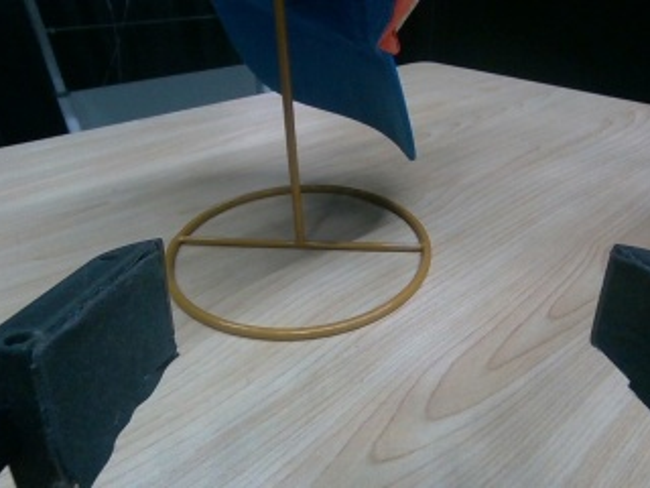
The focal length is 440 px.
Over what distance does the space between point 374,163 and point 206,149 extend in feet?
0.54

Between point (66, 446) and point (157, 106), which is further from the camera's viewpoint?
point (157, 106)

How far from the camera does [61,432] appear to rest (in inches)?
2.46

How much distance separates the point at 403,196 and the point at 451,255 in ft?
0.27

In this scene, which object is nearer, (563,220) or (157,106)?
(563,220)

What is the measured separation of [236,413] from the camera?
17.7cm

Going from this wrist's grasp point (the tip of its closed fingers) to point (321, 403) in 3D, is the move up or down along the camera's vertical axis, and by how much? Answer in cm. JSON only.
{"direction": "down", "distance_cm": 5.7}

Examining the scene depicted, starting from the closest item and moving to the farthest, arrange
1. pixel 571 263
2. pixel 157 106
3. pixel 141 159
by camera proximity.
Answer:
pixel 571 263 < pixel 141 159 < pixel 157 106

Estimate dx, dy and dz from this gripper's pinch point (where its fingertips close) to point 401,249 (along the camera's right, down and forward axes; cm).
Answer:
(3.3, -0.5, 15.4)

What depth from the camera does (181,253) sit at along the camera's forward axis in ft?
0.91

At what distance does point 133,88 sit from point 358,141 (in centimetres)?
151.7

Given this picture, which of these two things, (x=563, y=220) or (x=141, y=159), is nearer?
(x=563, y=220)

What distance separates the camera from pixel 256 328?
21.2 cm

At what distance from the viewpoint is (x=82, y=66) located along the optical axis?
62.72 inches

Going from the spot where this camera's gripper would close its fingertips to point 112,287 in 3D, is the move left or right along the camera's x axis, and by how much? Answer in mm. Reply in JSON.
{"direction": "left", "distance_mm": 50}

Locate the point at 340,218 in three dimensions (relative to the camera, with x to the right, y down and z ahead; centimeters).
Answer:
(1.1, -1.7, 30.4)

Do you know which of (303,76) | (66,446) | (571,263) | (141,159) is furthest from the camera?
(141,159)

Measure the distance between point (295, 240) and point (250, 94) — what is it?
5.916ft

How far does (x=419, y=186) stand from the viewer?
344 mm

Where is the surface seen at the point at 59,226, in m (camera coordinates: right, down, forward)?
(-0.184, -0.012, 0.311)

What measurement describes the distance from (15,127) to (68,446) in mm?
1701

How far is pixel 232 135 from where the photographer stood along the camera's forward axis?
45.9 cm

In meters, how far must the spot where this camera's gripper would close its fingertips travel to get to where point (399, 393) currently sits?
0.09

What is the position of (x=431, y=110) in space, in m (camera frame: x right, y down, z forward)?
(0.125, -0.155, 0.510)

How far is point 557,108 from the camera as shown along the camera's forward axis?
505mm

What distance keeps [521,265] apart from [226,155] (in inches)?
10.91

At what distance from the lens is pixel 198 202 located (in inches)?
13.19
